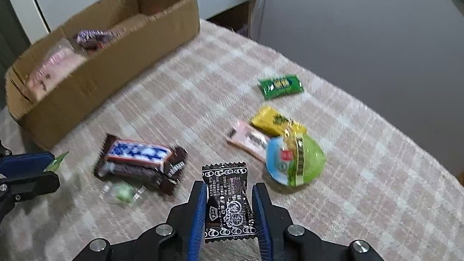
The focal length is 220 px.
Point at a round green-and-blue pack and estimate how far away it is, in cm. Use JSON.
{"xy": [296, 161], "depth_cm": 15.4}
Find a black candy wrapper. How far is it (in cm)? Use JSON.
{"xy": [229, 203], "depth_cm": 11.2}
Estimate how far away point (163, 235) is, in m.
0.07
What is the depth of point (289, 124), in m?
0.18
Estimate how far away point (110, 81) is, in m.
0.20
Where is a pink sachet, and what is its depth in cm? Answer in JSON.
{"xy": [248, 139], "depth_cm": 18.1}
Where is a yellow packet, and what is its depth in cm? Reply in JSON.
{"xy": [274, 121], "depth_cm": 18.6}
